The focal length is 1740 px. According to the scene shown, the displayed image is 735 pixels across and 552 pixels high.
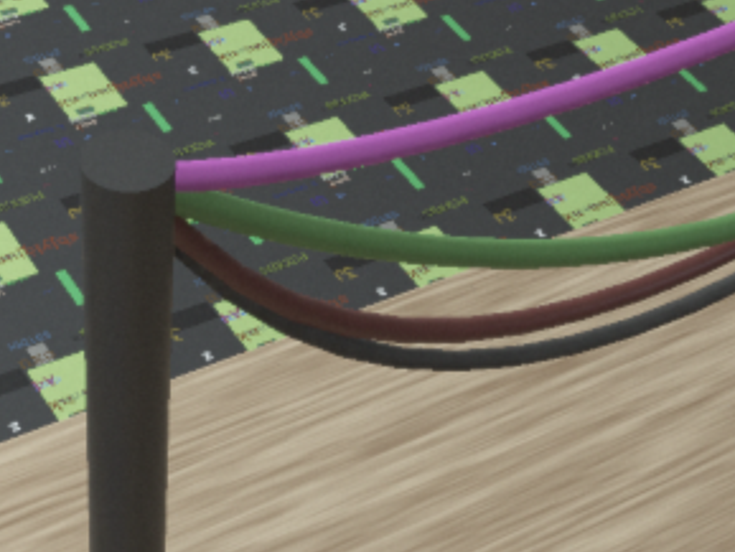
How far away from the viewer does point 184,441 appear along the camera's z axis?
2.346 feet

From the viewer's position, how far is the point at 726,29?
0.444 m

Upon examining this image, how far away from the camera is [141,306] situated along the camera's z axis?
1.245 feet

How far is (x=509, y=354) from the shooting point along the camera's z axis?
0.487 m

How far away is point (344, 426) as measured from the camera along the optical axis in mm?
730

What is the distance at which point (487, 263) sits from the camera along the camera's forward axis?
1.471 ft

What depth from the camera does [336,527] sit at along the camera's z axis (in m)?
0.690

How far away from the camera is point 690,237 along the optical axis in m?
0.494

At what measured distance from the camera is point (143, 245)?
36.7 centimetres
